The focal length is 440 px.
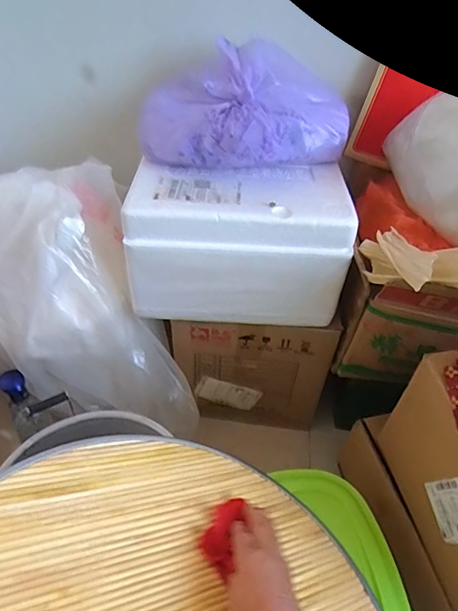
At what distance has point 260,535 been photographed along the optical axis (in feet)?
1.678

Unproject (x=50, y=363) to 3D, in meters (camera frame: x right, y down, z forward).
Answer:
(-0.319, 0.105, 0.790)

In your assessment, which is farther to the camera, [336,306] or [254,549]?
[336,306]

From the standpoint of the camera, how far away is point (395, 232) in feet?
2.249

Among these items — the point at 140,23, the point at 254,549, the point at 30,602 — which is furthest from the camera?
the point at 140,23

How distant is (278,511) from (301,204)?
1.431 ft

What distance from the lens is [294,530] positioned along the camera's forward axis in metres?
0.597

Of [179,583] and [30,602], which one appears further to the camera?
[179,583]

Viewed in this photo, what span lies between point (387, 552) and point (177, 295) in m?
0.482

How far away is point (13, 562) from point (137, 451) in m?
0.194

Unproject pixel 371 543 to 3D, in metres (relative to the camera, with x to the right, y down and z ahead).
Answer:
(0.198, 0.330, 0.612)

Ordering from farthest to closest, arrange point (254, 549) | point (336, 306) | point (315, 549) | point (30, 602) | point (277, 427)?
point (277, 427), point (336, 306), point (315, 549), point (254, 549), point (30, 602)

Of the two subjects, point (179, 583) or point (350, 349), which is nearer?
point (179, 583)

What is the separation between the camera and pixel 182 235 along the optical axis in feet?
2.067

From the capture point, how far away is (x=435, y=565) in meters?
0.633

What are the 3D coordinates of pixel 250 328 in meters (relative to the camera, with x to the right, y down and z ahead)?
(0.037, 0.040, 0.776)

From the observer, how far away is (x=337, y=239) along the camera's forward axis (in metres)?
0.640

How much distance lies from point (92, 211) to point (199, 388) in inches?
16.06

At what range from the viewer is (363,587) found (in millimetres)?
571

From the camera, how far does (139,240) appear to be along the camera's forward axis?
0.641m

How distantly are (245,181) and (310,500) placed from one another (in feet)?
1.622

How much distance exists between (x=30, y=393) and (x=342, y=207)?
643 mm

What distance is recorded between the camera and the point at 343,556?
597mm
